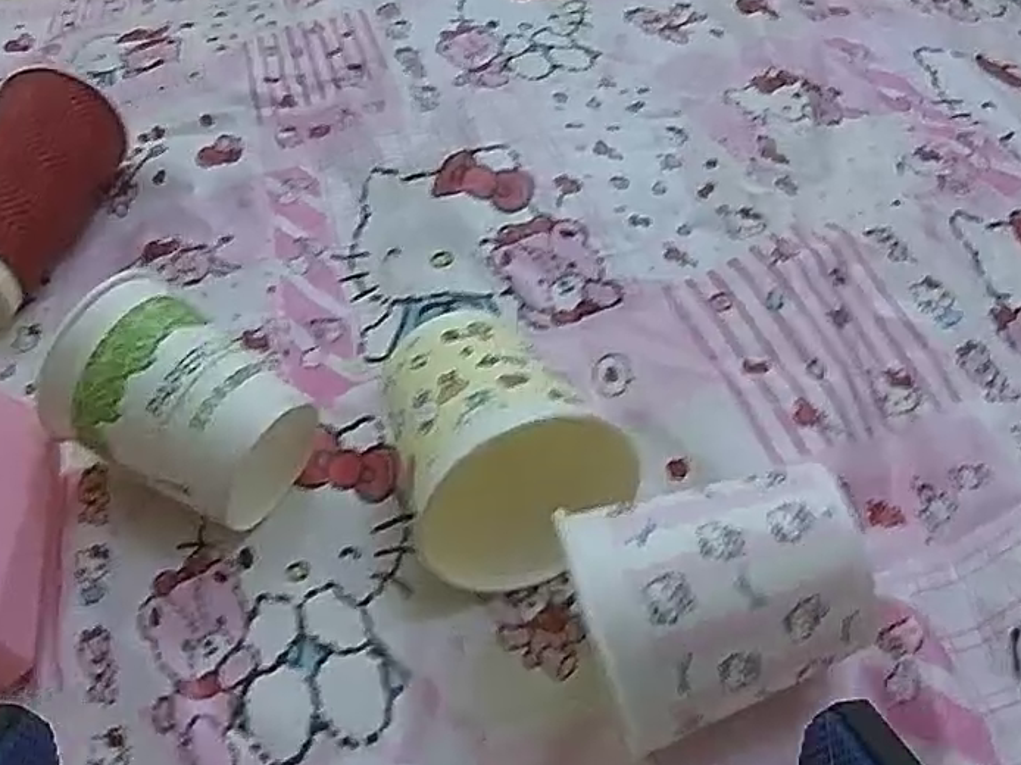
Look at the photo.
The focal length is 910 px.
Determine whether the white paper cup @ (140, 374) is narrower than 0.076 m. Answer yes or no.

Yes.

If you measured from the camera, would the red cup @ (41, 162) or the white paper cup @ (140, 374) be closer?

The white paper cup is closer.

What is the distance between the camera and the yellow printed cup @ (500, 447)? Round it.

That's 25 cm.

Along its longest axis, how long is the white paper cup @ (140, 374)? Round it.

It's 10 cm long.

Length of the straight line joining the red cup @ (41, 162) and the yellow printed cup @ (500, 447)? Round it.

It's about 31 cm.

